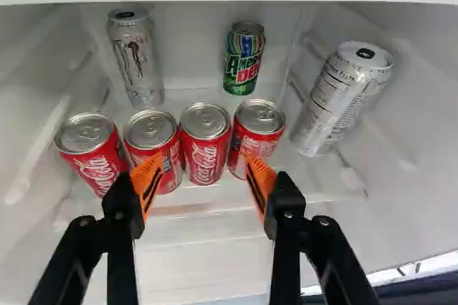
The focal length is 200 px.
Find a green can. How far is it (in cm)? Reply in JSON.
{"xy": [244, 58], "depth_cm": 33.9}
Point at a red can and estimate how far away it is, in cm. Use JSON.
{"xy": [204, 141], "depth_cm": 20.8}
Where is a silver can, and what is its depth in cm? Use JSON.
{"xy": [137, 58], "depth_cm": 29.3}
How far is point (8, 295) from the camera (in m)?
0.172
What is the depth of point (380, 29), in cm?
22.8
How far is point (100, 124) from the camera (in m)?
0.212
